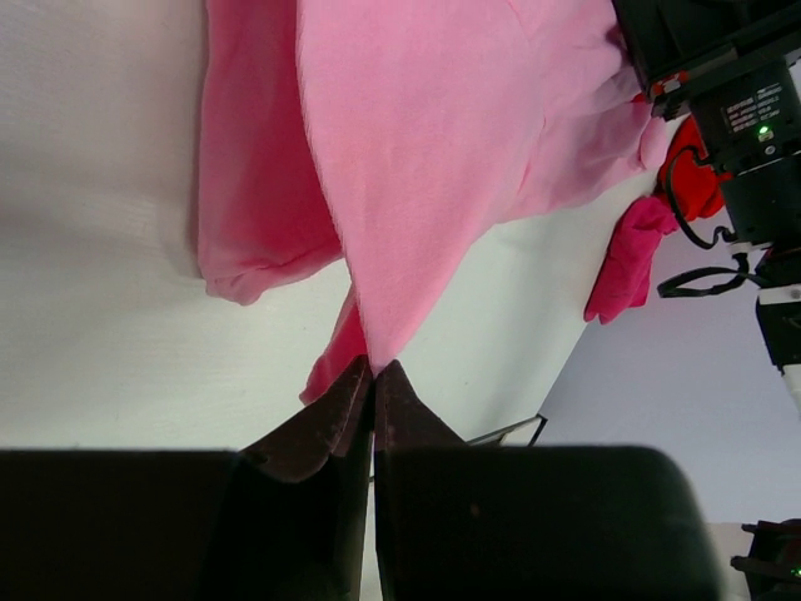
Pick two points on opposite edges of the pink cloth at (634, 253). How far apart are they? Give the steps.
Physical span ≈ 19.3 cm
Endpoints: (605, 323), (659, 198)
Span in pixels = sqrt((659 - 605)^2 + (323 - 198)^2) = 136 px
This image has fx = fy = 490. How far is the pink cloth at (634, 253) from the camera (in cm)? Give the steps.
Distance = focal length * physical span / span in pixels = 490 * 19.3 / 136 = 69.5 cm
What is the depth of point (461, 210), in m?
0.200
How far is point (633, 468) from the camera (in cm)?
3.3
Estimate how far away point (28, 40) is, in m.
0.132
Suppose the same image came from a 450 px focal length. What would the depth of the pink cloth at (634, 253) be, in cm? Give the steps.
Distance = focal length * physical span / span in pixels = 450 * 19.3 / 136 = 63.9 cm
